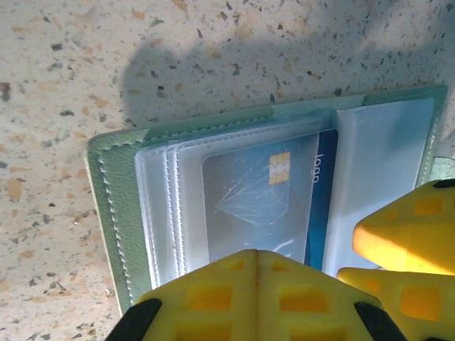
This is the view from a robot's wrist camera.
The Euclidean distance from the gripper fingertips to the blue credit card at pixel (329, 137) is 5.5 centimetres.
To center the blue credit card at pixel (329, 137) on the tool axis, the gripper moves 2.7 centimetres right and 2.5 centimetres up.
